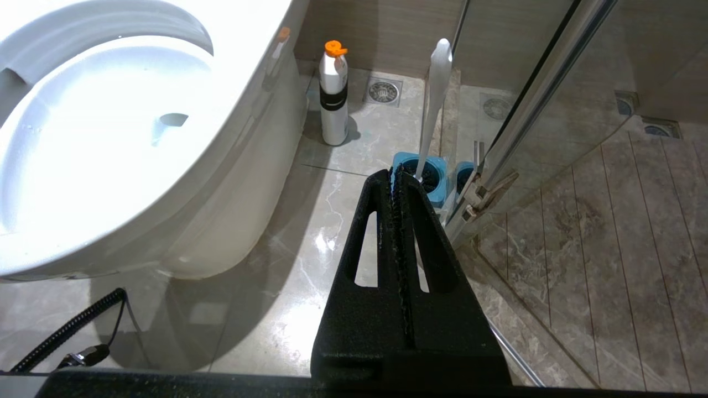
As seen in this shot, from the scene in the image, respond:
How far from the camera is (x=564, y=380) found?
23.48 inches

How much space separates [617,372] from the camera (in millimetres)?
632

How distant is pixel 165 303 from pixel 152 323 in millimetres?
42

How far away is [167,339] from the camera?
2.228ft

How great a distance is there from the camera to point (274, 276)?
2.399 feet

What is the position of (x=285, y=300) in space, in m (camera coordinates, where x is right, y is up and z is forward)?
(-0.137, -0.204, 0.709)

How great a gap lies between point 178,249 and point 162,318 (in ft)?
0.91

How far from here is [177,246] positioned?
50.1cm

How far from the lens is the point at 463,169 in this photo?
54.1cm

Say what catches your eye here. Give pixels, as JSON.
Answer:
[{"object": "brush handle", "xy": [433, 104]}, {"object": "orange cap", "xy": [334, 48]}, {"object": "holder", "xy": [436, 176]}]

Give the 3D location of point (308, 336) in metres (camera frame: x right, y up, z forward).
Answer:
(-0.087, -0.263, 0.678)

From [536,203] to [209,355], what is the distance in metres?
0.76

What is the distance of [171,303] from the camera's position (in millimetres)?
712

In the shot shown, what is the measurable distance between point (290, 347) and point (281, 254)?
18.6 centimetres

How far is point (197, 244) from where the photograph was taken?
612 mm
